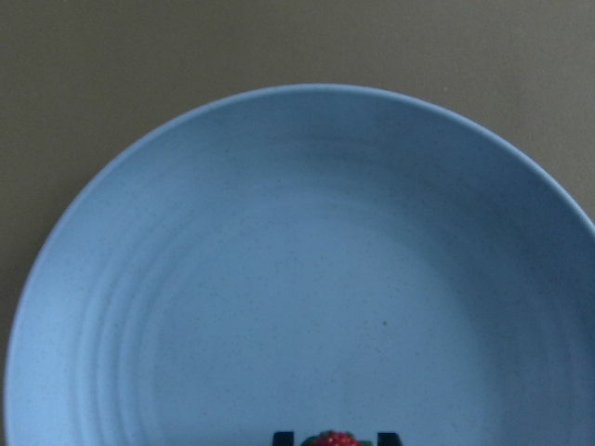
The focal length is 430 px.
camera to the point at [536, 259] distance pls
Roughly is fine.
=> 15 cm.
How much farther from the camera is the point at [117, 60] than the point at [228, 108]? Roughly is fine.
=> 4 cm.
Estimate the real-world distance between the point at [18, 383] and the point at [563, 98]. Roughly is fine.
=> 23 cm.
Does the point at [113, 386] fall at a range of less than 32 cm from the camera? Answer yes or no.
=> Yes.
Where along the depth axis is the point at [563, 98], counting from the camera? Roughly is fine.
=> 17 cm.
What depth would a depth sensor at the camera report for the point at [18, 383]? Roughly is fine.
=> 16 cm.
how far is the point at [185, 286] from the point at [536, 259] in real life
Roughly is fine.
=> 14 cm.
